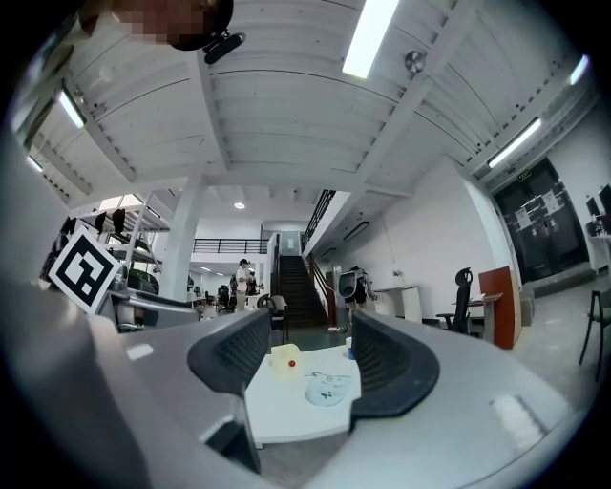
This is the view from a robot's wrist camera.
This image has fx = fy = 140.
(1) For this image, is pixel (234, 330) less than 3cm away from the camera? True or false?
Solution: False
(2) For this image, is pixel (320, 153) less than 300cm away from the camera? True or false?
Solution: True
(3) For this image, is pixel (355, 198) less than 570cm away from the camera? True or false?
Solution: True
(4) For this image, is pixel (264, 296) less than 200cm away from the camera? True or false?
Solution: True
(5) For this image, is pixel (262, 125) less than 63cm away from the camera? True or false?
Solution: False
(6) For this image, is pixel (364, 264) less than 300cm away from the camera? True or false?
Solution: False
